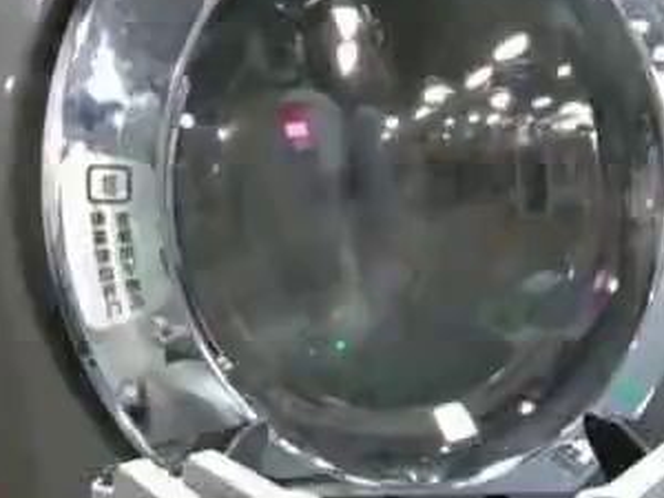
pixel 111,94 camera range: 18.7 in
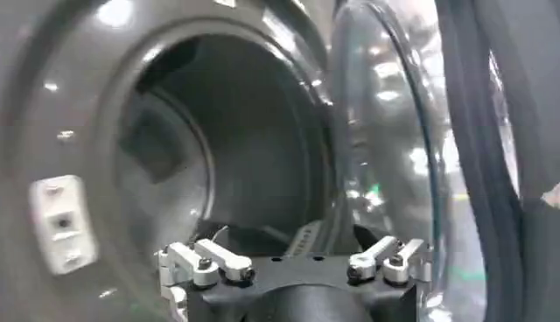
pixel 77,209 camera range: 9.9 in
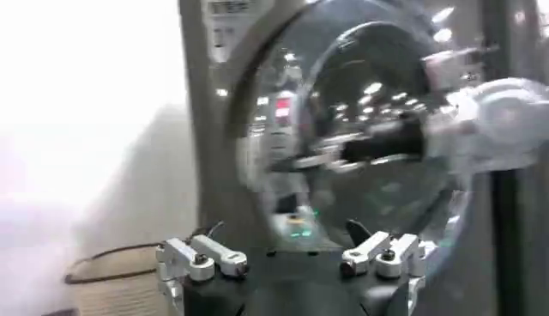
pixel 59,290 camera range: 45.7 in
